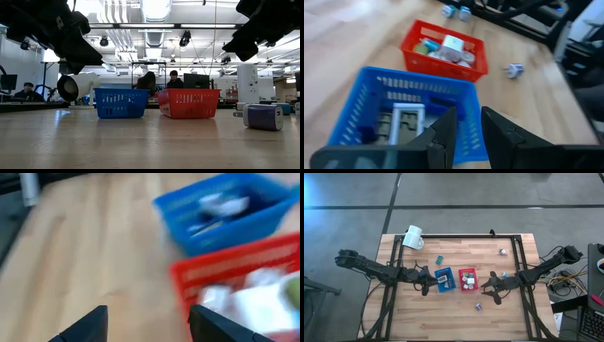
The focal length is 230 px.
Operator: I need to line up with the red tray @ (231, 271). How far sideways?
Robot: Right by 9.7 cm
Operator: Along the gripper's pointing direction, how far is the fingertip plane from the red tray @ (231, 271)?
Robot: 14.0 cm
